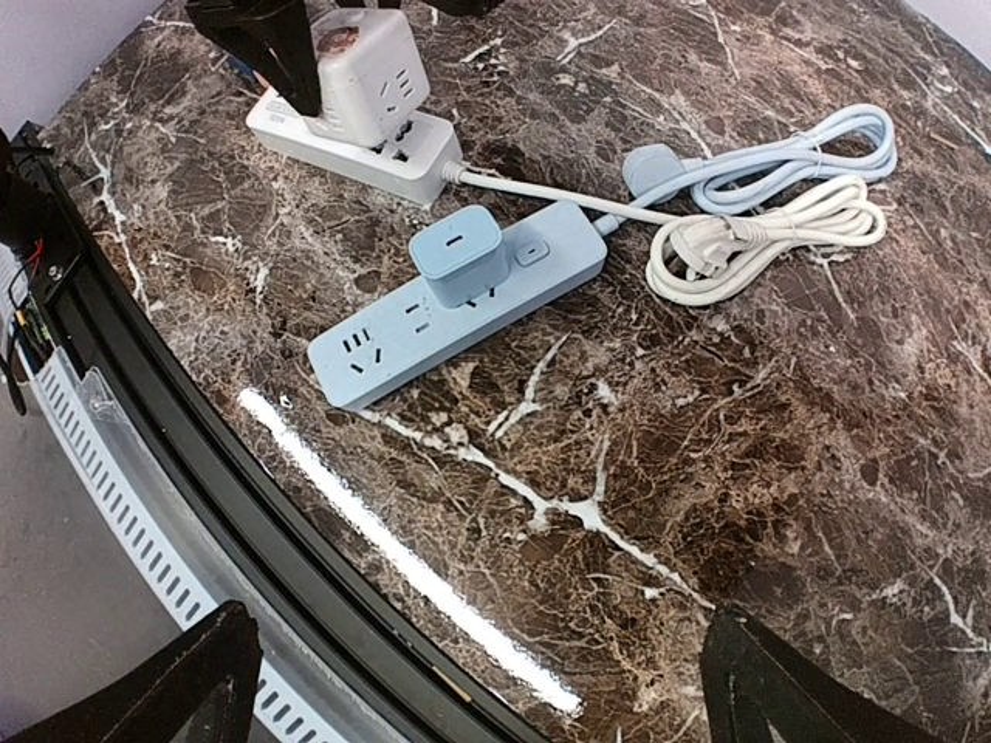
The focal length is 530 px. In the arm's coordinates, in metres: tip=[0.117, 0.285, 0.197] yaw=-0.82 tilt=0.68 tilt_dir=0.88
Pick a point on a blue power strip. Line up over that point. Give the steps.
Blue power strip: pixel (404, 333)
Where the gripper would land: (521, 547)
Error right in the picture ≈ -0.059 m
Error up in the picture ≈ 0.113 m
Picture right, in the arm's axes = (cos(yaw), sin(yaw)) = (cos(-0.82), sin(-0.82)) = (0.682, -0.731)
Picture up, in the arm's axes = (-sin(yaw), cos(yaw)) = (0.731, 0.682)
Move = error right × picture right + error up × picture up = -0.059 × (0.682, -0.731) + 0.113 × (0.731, 0.682) = (0.042, 0.120) m
Target = tip + move = (0.117, 0.285) + (0.042, 0.120) = (0.159, 0.405) m
Distance to move = √(0.042² + 0.120²) = 0.127 m
Already lined up (within 0.02 m)? 0.127 ≥ 0.02, so no
